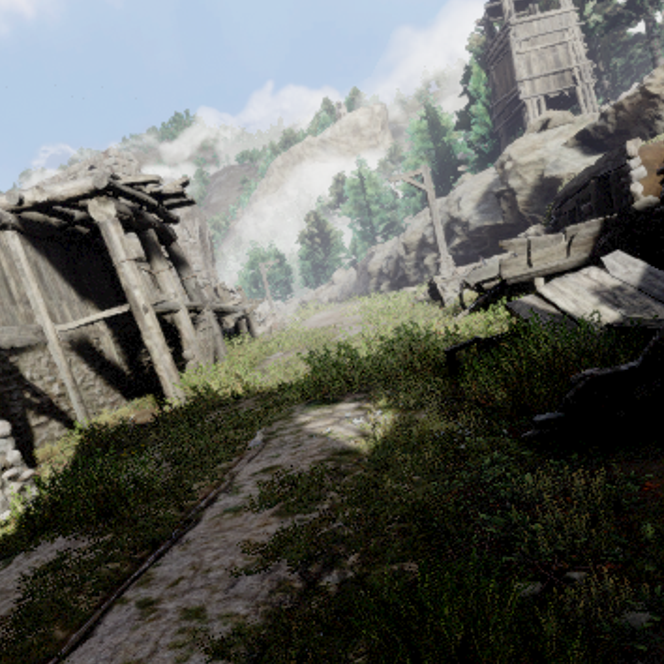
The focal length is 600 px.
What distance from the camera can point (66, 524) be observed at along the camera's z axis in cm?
532

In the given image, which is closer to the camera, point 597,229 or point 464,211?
point 597,229

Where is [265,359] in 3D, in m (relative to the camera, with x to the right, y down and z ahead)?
(-1.72, 0.74, 15.10)

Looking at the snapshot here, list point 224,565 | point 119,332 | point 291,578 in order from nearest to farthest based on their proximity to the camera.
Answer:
1. point 291,578
2. point 224,565
3. point 119,332

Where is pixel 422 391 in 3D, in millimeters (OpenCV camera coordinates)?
(1052, 744, 7326)

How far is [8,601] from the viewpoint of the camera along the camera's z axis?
4.06 meters

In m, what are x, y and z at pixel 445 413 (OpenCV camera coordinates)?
(1.21, 0.93, 6.70)

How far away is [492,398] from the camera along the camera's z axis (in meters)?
6.07

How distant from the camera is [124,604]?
3.67 meters

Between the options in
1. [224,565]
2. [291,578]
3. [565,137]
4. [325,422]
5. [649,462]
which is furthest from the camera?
[565,137]

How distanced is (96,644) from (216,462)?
135 inches

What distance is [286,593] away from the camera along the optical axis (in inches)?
129

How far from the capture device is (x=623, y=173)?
1545 cm

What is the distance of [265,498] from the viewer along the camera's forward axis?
186 inches

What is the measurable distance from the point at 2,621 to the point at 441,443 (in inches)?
156

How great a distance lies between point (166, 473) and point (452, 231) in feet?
86.2

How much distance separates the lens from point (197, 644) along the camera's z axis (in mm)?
2776

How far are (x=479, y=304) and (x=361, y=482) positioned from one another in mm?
9264

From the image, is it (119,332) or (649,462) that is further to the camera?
(119,332)

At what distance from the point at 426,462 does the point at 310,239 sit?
7535 cm

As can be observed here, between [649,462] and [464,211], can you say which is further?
[464,211]

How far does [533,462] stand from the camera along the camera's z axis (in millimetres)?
4764

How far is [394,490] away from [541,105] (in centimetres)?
3204
